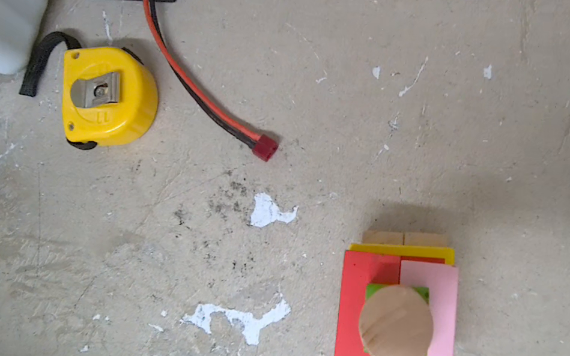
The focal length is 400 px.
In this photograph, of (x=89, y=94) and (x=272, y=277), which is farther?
(x=89, y=94)

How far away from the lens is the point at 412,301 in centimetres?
14.7

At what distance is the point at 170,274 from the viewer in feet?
0.92

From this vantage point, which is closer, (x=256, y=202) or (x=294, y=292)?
(x=294, y=292)

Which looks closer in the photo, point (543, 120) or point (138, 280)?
point (543, 120)

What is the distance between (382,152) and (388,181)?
18 mm

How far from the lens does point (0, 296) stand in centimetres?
31.2

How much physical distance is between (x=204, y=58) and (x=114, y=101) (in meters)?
0.06

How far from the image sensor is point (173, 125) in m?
0.30

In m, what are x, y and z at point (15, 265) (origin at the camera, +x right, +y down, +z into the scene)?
(-0.176, 0.058, 0.313)

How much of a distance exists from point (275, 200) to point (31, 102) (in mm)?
193

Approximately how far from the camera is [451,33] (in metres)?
0.26

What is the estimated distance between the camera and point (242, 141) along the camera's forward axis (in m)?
0.28

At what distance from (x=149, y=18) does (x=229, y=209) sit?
135 millimetres

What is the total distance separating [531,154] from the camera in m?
0.23

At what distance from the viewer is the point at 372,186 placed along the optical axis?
0.825 ft

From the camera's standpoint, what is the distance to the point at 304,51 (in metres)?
0.28

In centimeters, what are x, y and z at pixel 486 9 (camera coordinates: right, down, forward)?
(13.2, -10.3, 25.4)

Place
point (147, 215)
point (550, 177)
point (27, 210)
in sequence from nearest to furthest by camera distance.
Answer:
point (550, 177) < point (147, 215) < point (27, 210)

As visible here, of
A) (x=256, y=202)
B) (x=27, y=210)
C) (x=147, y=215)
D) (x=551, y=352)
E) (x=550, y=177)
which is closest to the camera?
(x=551, y=352)

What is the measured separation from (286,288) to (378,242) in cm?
6.6

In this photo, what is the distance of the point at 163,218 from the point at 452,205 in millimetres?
188

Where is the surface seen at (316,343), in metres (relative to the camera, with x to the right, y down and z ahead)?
(0.020, 0.095, 0.241)
